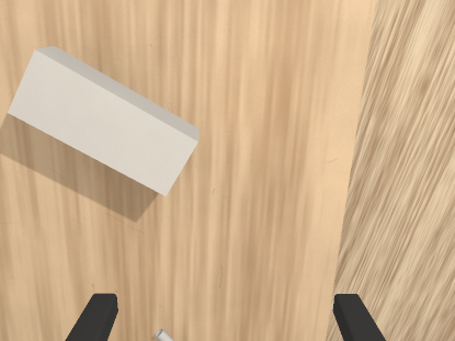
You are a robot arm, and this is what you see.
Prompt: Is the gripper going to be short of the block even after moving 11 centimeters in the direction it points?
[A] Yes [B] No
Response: [B]

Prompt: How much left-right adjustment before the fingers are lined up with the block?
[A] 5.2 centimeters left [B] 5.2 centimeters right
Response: [A]

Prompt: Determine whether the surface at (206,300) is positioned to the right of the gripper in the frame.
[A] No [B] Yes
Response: [A]

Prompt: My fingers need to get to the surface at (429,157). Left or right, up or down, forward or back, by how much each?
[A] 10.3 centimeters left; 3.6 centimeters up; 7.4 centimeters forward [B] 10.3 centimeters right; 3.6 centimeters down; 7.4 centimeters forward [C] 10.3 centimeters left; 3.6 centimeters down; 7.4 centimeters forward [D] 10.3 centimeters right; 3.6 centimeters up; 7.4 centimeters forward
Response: [D]

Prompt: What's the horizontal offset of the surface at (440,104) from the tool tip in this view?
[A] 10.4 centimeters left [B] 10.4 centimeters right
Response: [B]

